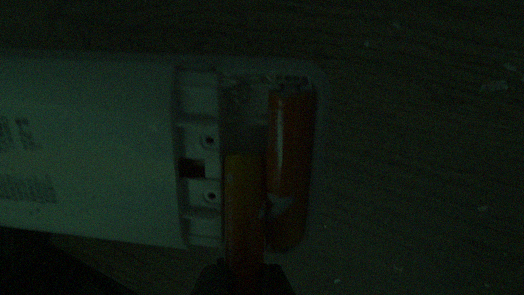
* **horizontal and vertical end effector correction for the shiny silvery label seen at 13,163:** left: 6.7 cm and up: 3.0 cm
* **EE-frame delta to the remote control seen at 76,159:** left: 4.8 cm, up: 3.3 cm and forward: 1.0 cm
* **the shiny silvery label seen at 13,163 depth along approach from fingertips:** 1.2 cm
